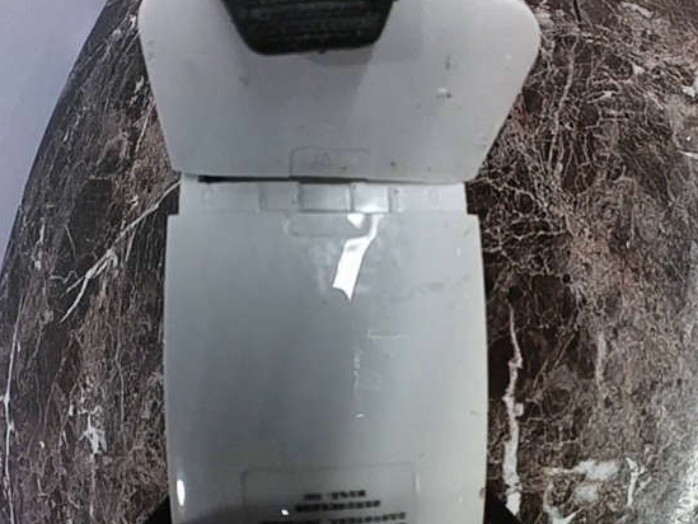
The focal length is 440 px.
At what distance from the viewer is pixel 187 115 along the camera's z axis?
0.197ft

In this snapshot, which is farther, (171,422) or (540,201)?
(540,201)

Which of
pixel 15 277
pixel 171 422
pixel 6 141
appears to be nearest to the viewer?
pixel 171 422

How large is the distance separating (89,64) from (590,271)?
0.462 meters

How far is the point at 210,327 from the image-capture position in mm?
66

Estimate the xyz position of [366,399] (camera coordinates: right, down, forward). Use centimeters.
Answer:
(0.3, 2.2, 6.6)

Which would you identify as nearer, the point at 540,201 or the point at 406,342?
the point at 406,342

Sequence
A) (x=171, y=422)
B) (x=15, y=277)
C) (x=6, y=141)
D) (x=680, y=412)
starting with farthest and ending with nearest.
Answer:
(x=6, y=141) > (x=15, y=277) > (x=680, y=412) > (x=171, y=422)

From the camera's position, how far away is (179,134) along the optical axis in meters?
0.063

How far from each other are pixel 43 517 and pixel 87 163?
29.8 cm

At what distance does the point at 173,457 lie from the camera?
0.203 feet

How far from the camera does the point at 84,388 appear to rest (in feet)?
0.817

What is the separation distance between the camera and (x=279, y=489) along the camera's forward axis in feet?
0.204

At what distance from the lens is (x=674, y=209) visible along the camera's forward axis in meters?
0.134

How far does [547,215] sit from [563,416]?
7.5cm

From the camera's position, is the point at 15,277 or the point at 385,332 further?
the point at 15,277

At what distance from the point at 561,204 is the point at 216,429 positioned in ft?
0.479

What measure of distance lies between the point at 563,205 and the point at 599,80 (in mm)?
61

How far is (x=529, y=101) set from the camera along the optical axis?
16.8 cm

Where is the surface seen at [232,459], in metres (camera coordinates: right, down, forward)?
(-0.018, 0.031, 0.062)

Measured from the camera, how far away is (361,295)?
6.9 centimetres

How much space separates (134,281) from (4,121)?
0.308m

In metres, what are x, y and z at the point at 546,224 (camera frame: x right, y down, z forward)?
(0.076, -0.014, 0.156)
